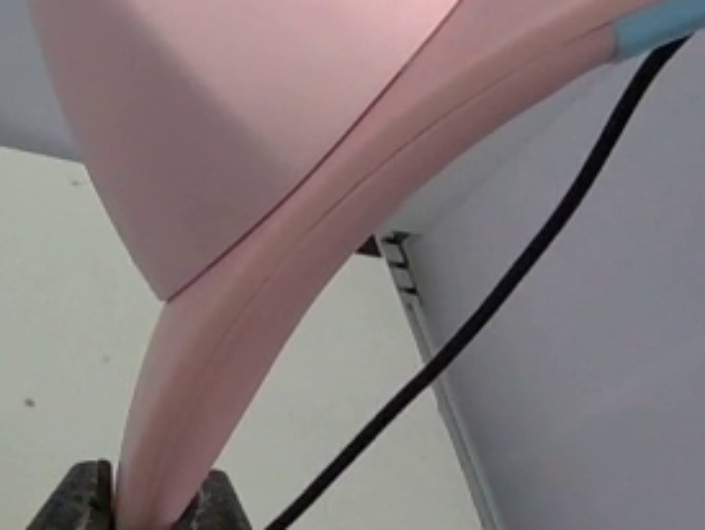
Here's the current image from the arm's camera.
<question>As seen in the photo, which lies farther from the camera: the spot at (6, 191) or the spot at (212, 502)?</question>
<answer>the spot at (6, 191)</answer>
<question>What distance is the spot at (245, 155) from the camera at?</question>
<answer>105 mm</answer>
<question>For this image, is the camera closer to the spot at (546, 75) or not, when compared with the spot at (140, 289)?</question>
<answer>yes</answer>
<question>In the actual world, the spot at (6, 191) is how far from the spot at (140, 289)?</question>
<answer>121 mm</answer>
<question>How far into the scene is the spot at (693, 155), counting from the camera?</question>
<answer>842 mm</answer>
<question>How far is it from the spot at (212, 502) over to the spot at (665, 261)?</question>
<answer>771 mm</answer>
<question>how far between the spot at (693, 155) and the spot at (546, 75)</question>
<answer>779 mm</answer>
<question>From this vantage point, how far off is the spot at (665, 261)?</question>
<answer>844 mm</answer>
